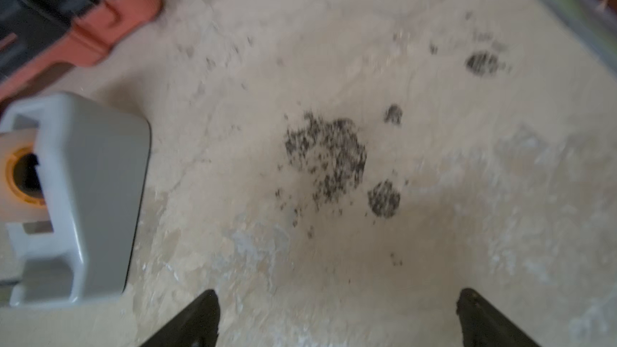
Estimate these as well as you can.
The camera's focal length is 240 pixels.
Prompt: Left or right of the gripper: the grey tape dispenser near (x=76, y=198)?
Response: Left

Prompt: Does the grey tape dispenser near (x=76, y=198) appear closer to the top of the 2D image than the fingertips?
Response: Yes

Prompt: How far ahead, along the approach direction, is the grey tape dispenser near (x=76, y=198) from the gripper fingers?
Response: 4.9 centimetres

